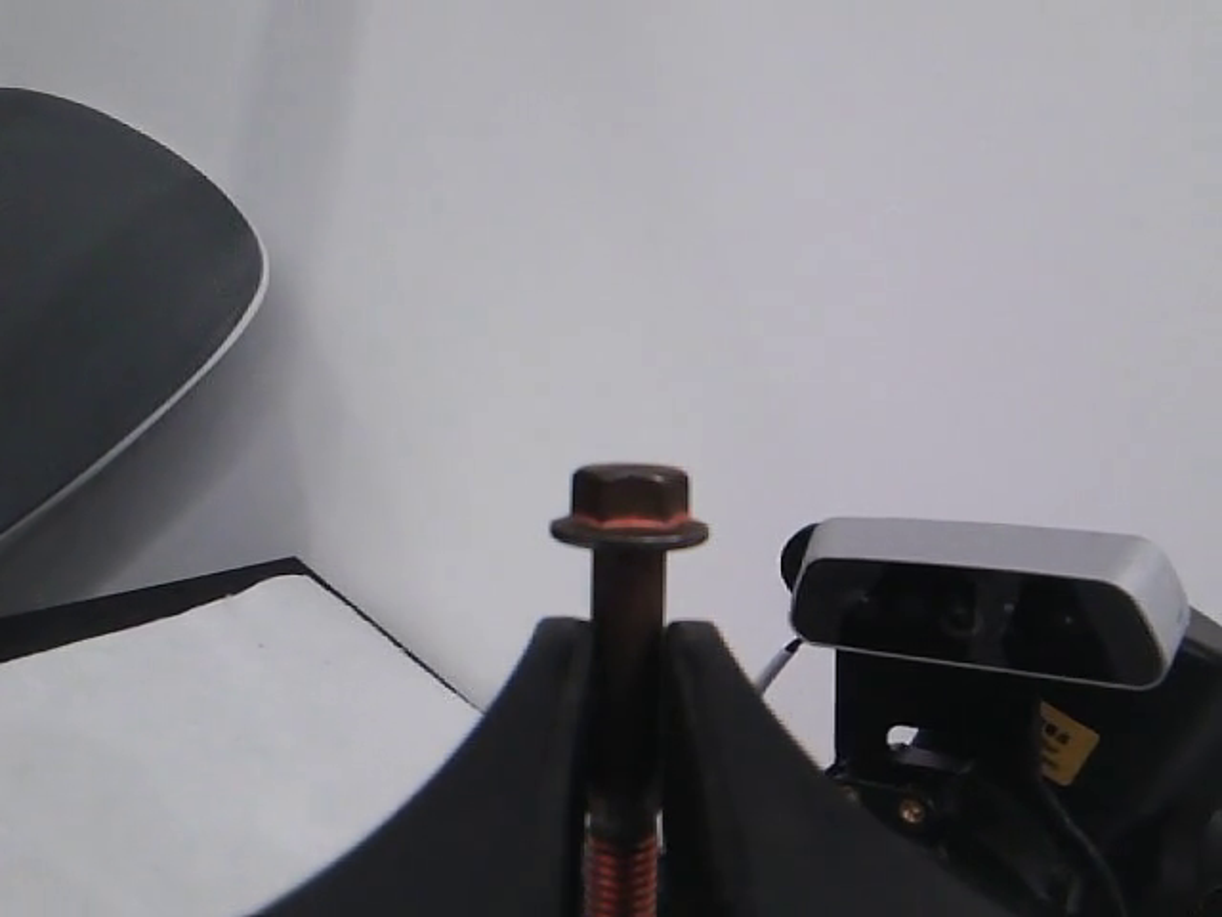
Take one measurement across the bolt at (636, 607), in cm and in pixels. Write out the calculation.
Actual size ≈ 4.3 cm
Opposite edges: (623, 464), (656, 825)
Apparent size = sqrt((656 - 623)^2 + (825 - 464)^2) = 363 px
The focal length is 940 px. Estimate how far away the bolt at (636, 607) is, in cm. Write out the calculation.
Depth = focal length * actual size / apparent size = 940 * 4.3 / 363 = 11.1 cm
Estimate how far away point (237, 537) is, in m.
0.89
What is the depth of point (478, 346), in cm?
79.4
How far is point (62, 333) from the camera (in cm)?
78.3
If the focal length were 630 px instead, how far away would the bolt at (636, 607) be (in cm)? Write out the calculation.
Depth = focal length * actual size / apparent size = 630 * 4.3 / 363 = 7.5 cm
